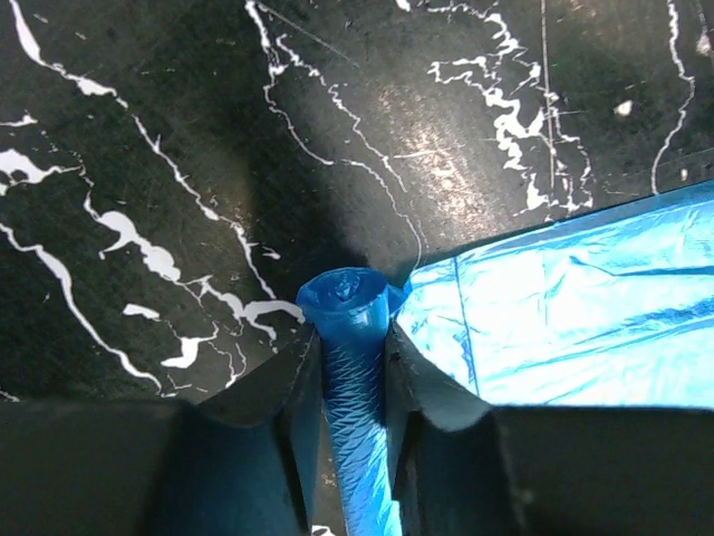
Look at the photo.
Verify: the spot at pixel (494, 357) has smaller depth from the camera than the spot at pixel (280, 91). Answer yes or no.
No
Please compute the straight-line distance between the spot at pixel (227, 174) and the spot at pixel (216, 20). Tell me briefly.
approx 0.040 m
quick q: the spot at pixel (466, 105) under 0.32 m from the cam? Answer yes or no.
Yes
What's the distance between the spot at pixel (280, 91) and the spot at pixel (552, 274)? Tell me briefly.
Best guess: 0.109 m.
